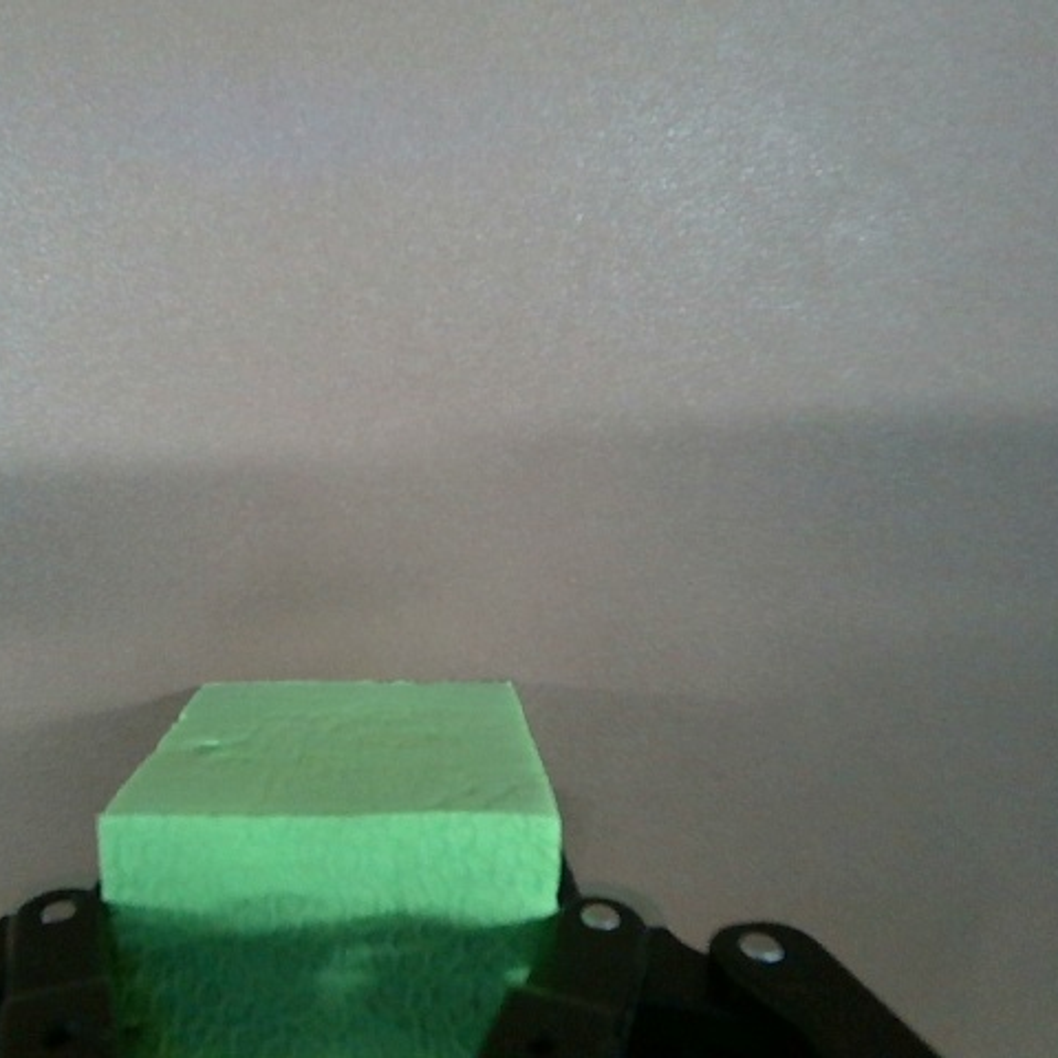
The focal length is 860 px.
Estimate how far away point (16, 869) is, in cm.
17.2
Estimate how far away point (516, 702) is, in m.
0.156
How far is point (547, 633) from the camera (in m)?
0.163
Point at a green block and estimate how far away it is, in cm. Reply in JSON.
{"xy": [331, 829], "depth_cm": 11.0}
